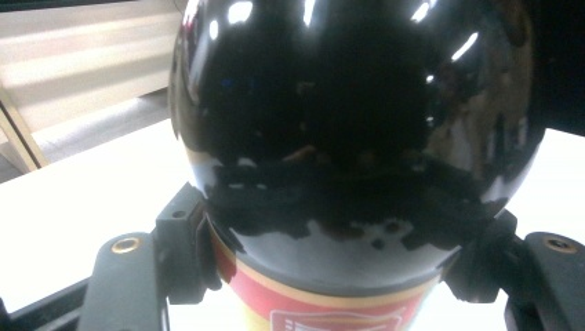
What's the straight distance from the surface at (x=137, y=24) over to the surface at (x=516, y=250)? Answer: Estimated: 157.5 centimetres.
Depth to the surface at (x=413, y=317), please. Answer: It's roughly 7.6 centimetres from the lens.
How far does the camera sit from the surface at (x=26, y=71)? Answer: Maybe 106.7 centimetres.
